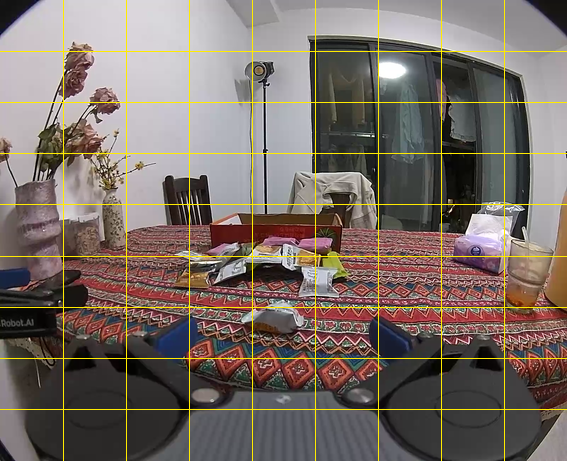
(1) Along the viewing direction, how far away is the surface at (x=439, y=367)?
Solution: About 3.0 in
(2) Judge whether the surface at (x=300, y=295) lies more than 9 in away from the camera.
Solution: Yep
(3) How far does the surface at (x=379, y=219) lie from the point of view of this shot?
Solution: About 93.9 in
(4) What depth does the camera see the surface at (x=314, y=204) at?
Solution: About 62.3 in
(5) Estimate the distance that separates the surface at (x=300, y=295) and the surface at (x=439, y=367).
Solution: About 13.1 in
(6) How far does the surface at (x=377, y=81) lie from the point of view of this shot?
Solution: About 75.1 in
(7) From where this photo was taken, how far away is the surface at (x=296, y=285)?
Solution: About 17.6 in
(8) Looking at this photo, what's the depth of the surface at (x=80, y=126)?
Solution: About 17.5 in
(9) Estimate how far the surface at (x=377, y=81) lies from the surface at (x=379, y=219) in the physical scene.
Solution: About 52.6 in
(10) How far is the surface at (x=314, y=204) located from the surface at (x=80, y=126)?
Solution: About 52.4 in
